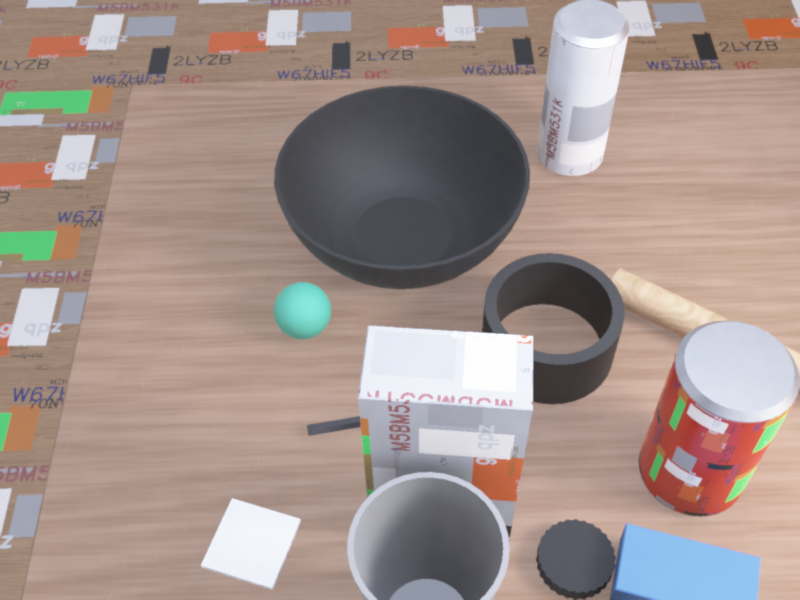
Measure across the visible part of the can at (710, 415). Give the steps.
Actual size ≈ 6.4 cm
Opposite edges: (663, 388), (766, 447)
Apparent size = √((766 − 663)² + (447 − 388)²) = 119 px
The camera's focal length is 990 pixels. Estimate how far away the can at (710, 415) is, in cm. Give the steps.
Depth = focal length × actual size ÷ apparent size = 990 × 6.4 ÷ 119 = 53.2 cm
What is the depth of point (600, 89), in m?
0.72
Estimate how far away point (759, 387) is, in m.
0.53
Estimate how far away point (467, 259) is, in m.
0.66
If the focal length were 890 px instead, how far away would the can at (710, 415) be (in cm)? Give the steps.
Depth = focal length × actual size ÷ apparent size = 890 × 6.4 ÷ 119 = 47.9 cm
